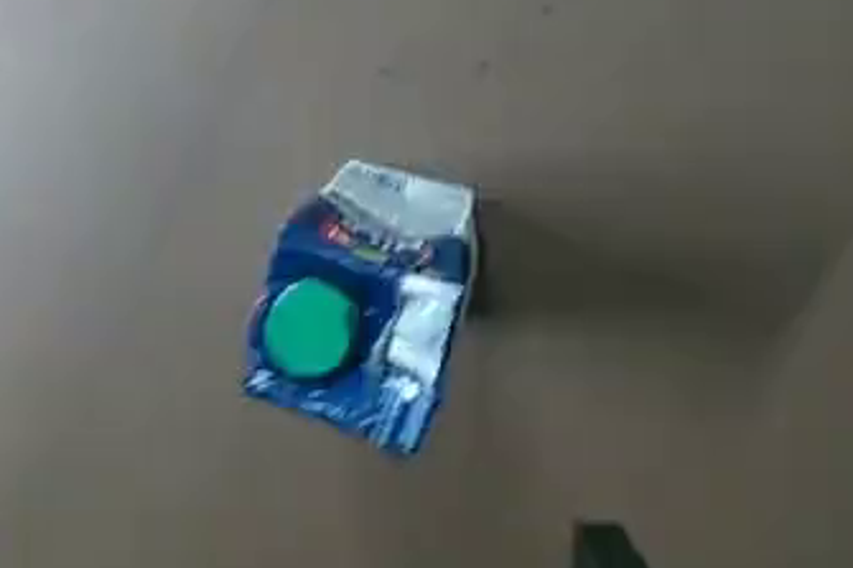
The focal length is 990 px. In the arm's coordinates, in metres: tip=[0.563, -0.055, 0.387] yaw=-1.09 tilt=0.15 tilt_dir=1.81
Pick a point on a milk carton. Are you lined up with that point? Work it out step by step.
Milk carton: pixel (365, 306)
Where the gripper would land: (400, 299)
Error right in the image ≈ -0.013 m
Error up in the image ≈ -0.004 m
Image right, in the arm's axes = (cos(yaw), sin(yaw)) = (cos(-1.09), sin(-1.09)) = (0.462, -0.887)
Image up, in the arm's axes = (-sin(yaw), cos(yaw)) = (0.887, 0.462)
Move = error right × image right + error up × image up = -0.013 × (0.462, -0.887) + (-0.004) × (0.887, 0.462) = (-0.010, 0.010) m
New position = tip + move = (0.563, -0.055) + (-0.010, 0.010) = (0.553, -0.045) m
Length of the move = √((-0.010)² + 0.010²) = 0.014 m
Lined up (within 0.02 m)? 0.014 < 0.02, so yes
